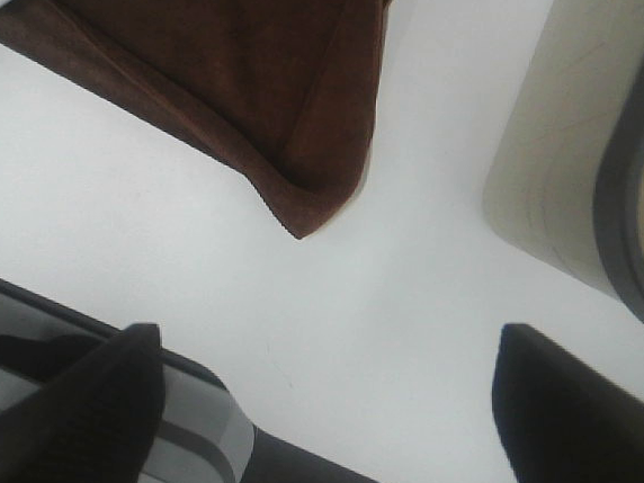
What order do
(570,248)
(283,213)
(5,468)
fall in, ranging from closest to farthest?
(5,468) < (570,248) < (283,213)

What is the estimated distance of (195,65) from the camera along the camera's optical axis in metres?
0.335

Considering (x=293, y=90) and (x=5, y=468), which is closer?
(x=5, y=468)

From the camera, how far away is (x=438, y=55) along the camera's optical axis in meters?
0.343

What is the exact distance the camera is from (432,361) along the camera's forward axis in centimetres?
36.7

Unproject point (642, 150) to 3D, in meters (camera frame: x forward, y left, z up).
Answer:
(0.149, -0.085, 0.024)

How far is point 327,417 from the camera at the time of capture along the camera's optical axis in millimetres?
372

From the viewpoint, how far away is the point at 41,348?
0.375m

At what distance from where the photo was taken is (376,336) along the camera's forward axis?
36.6 cm

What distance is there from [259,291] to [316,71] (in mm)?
143

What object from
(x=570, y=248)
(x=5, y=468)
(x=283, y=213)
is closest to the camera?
(x=5, y=468)

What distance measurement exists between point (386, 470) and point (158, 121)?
266mm

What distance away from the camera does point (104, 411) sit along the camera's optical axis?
9.3cm

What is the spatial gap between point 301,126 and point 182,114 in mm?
71

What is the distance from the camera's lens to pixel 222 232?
364 mm

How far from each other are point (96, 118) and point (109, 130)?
0.035ft

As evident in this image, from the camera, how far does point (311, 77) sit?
1.096 ft

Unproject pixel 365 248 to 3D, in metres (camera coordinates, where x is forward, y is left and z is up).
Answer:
(0.361, -0.028, -0.004)

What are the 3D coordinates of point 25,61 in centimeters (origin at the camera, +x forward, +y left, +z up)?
(35.1, 18.4, 11.2)

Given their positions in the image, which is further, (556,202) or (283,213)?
(283,213)

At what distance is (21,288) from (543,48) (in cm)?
36.0

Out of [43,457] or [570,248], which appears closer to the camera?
[43,457]

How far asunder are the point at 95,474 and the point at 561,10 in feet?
1.119
